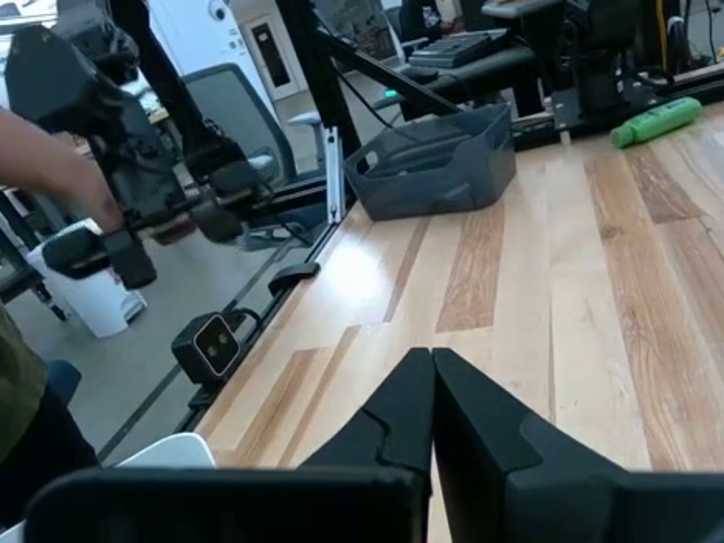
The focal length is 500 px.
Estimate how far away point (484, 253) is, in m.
0.490
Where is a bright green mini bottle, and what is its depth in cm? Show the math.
Pixel: (678, 114)
Edge pixels: (613, 140), (700, 103)
Span in pixels = sqrt((700 - 613)**2 + (140 - 103)**2) = 95 px
Physical span ~ 10.6 cm
Distance = focal length * physical span / span in pixels = 500 * 10.6 / 95 = 55.8 cm
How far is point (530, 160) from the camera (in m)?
0.667
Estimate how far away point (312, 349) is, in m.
0.444
